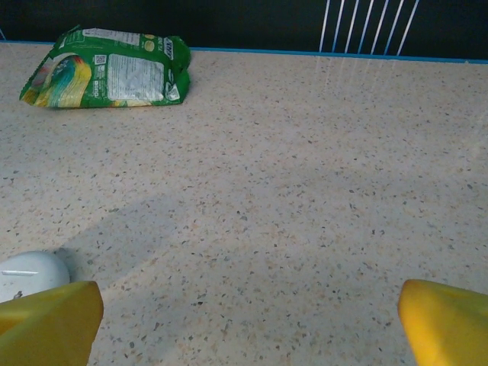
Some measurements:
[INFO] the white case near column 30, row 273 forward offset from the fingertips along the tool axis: 0.06 m
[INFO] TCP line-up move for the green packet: 0.15 m to the left, then 0.04 m up
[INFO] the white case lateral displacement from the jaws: 0.13 m to the left
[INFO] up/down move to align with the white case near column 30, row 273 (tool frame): 0.05 m down
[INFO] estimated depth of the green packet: 0.32 m
